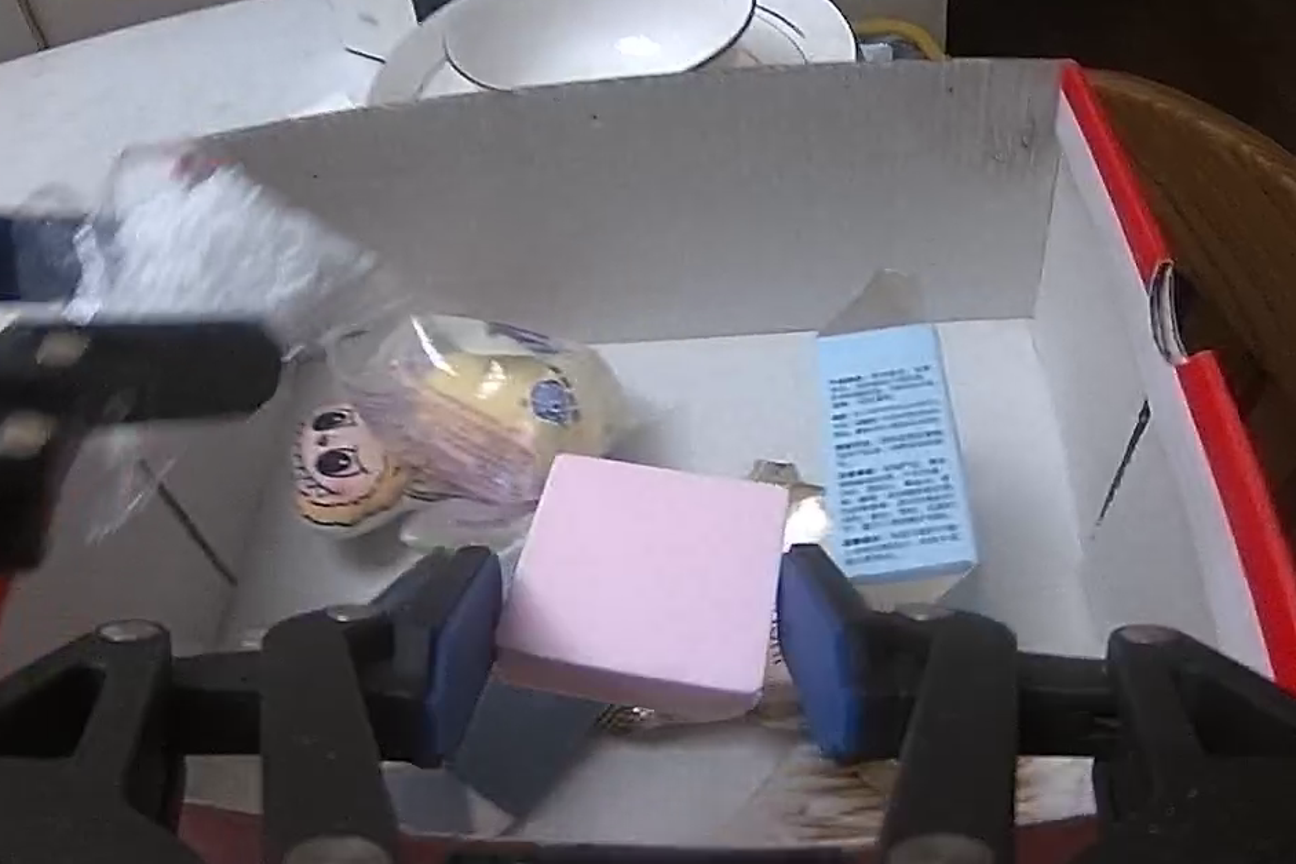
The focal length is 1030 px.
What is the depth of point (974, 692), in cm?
8.0
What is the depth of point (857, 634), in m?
0.099
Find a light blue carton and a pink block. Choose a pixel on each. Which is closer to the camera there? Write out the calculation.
Light blue carton: pixel (893, 455), depth ~ 22.3 cm
Pink block: pixel (645, 579), depth ~ 14.3 cm
Comparison: 14.3 < 22.3
Answer: pink block
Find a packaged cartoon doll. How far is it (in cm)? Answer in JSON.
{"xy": [445, 441], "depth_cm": 28.9}
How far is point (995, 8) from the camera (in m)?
1.913
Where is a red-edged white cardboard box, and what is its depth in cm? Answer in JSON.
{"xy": [1092, 269], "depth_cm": 26.6}
